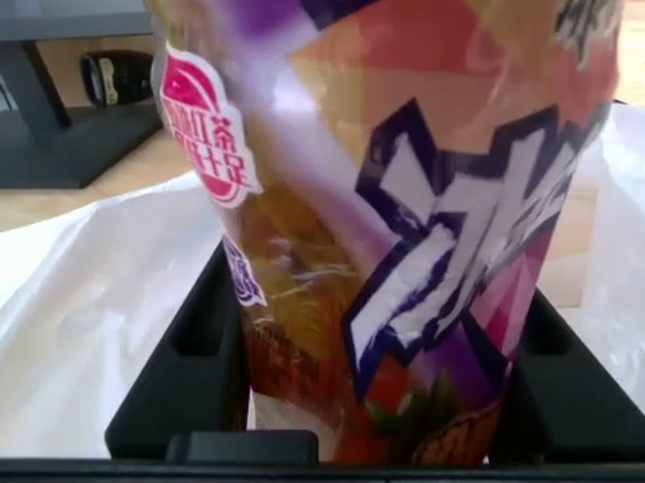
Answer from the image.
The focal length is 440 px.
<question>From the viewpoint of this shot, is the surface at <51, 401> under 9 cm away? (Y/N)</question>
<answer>N</answer>
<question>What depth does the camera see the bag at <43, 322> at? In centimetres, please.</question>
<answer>12.7 cm</answer>
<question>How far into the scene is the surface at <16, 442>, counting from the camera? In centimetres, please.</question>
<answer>12.5 cm</answer>
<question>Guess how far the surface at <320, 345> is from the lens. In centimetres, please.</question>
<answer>7.3 cm</answer>
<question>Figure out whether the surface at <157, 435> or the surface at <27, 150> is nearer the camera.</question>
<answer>the surface at <157, 435></answer>
